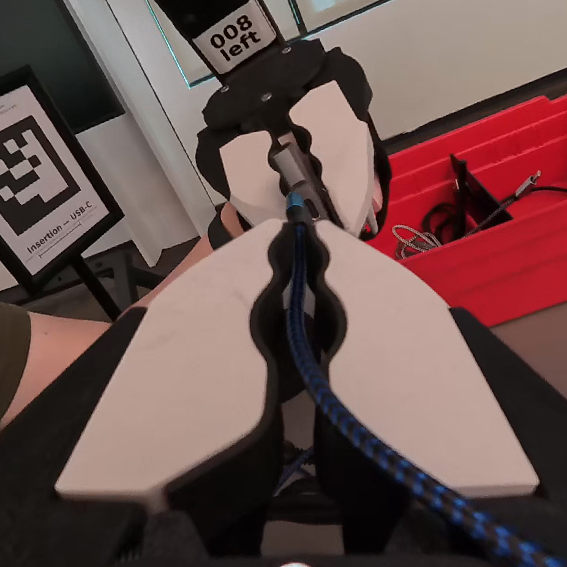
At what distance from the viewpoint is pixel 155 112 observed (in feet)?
8.709

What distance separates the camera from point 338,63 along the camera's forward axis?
23.4cm

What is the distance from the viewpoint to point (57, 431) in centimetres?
7.5

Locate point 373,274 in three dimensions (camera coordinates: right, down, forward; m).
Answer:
(0.019, -0.002, 0.104)

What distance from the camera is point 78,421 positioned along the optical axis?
0.249 feet

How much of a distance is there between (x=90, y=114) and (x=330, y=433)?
4.864 feet

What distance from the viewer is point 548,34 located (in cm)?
257.5

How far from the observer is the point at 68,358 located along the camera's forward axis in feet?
1.408

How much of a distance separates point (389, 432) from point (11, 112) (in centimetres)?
93.0

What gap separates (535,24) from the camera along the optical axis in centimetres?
255.0

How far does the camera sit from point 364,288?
10.0cm

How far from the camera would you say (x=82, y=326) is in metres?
0.465

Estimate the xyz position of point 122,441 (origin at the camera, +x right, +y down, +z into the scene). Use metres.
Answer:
(-0.023, 0.022, 0.073)

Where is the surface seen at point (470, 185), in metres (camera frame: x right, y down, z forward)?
(0.194, -0.103, 0.497)
